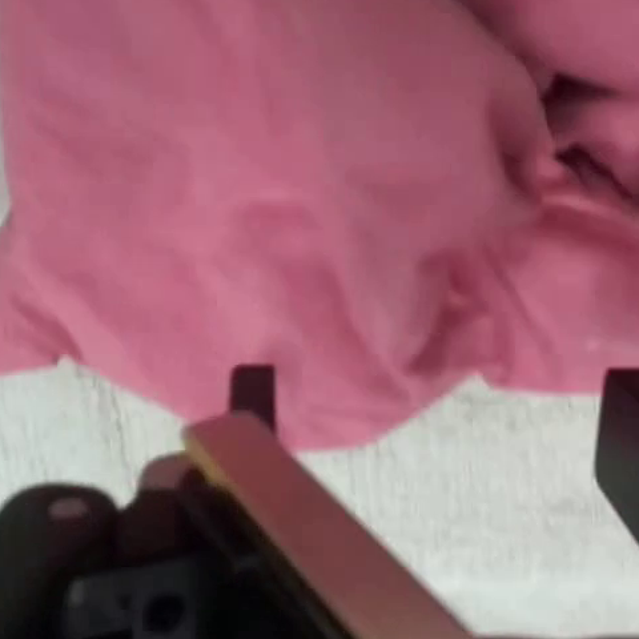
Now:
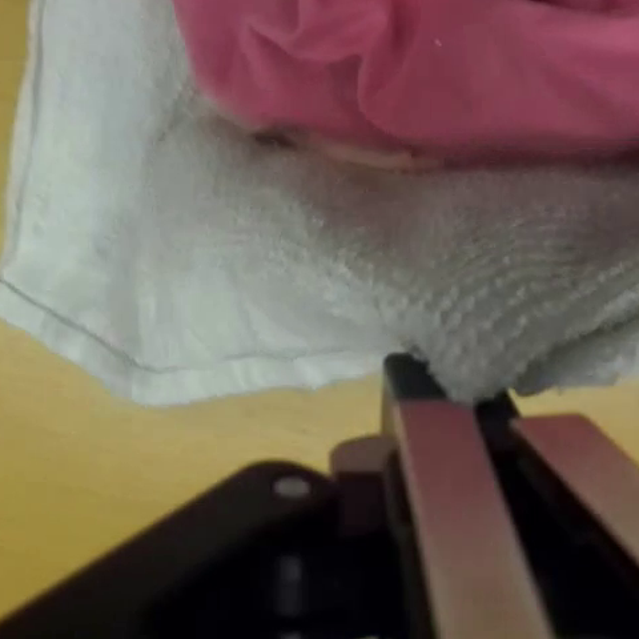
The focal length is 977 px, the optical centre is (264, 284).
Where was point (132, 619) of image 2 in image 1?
on the gripper
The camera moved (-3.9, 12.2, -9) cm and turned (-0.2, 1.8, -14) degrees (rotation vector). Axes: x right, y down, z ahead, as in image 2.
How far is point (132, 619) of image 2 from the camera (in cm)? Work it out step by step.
Same point in image 1: it moves with the camera, so can't triangulate
Estimated depth ≈ 9.3 cm
